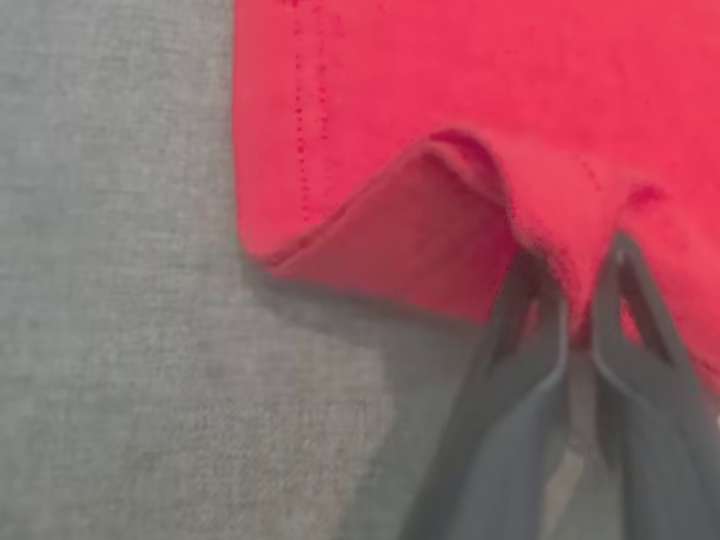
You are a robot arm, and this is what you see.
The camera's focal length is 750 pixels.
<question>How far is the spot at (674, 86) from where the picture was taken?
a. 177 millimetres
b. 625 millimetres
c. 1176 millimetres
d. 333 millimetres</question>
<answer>a</answer>
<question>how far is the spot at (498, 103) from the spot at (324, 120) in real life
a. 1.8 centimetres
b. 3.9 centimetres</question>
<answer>b</answer>
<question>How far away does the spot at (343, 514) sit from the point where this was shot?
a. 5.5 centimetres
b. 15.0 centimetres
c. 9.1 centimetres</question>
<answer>b</answer>
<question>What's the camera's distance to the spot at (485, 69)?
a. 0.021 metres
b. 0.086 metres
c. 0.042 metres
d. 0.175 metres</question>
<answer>d</answer>
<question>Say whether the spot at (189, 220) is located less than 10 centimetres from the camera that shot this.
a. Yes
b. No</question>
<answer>b</answer>
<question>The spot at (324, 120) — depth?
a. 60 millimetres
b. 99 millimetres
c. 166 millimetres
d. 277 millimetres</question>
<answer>c</answer>
